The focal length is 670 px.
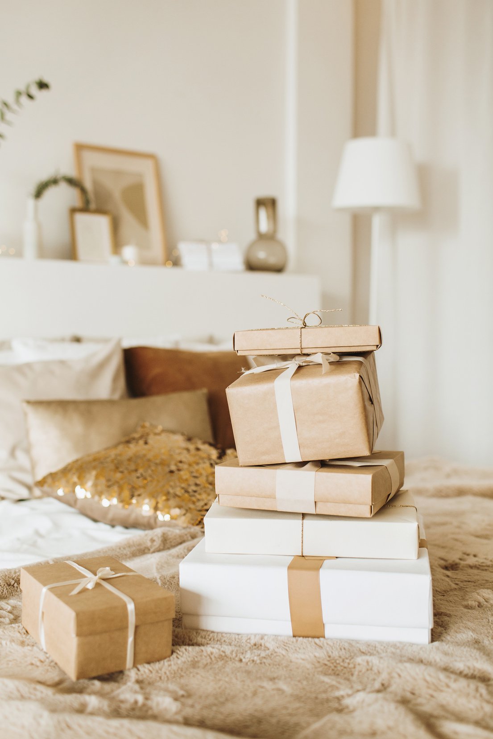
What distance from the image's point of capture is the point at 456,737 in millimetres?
653

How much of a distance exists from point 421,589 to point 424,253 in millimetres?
2708

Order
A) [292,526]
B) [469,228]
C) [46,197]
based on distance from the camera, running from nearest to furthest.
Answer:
1. [292,526]
2. [46,197]
3. [469,228]

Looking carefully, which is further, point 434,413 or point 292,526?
point 434,413

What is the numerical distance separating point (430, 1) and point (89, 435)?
2782 millimetres

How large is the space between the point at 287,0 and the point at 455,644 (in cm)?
330

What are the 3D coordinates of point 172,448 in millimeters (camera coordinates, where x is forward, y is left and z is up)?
(1604, 175, -187)

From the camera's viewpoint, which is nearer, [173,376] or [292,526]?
[292,526]

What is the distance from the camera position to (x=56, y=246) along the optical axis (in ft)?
8.79

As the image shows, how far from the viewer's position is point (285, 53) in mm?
3352

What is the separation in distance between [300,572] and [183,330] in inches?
77.8

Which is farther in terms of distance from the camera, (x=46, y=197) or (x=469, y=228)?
(x=469, y=228)

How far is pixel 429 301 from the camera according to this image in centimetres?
329

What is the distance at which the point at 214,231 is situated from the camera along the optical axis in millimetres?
3158

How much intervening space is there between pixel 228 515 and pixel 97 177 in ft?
7.02

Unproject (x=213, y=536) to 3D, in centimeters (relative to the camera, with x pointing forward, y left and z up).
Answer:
(95, 5, -23)

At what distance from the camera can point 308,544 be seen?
3.00 ft

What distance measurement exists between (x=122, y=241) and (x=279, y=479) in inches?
81.3

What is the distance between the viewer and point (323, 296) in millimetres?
3453

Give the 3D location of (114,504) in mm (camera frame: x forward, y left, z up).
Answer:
(1473, 289, -296)

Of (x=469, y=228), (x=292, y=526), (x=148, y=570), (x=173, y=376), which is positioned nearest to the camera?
(x=292, y=526)

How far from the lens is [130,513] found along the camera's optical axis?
4.80 ft

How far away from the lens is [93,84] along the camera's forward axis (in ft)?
9.08
